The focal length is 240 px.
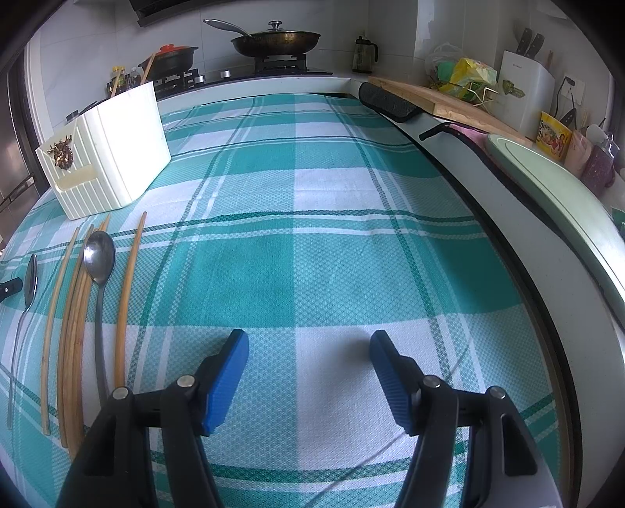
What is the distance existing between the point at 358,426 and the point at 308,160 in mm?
251

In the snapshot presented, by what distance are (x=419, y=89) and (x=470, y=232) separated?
0.363 metres

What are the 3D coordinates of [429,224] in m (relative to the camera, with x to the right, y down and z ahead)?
(0.103, -0.038, 0.183)

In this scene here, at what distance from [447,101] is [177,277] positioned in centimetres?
44.1

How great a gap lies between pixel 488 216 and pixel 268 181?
217mm

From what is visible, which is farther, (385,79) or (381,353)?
(385,79)

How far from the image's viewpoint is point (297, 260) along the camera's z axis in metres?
0.158

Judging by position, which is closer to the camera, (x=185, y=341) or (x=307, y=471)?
(x=307, y=471)

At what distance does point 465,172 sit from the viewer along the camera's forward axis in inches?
7.60

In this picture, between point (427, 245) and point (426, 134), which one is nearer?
point (427, 245)

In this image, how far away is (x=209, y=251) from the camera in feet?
0.539

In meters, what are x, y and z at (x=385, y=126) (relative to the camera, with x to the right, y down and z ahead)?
(0.138, -0.255, 0.356)

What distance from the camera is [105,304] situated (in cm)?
13.2

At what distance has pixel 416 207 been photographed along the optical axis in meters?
0.199

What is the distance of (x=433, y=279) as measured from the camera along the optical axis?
0.147 metres

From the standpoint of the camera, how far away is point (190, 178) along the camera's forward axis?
0.237m

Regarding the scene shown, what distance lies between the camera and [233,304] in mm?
137
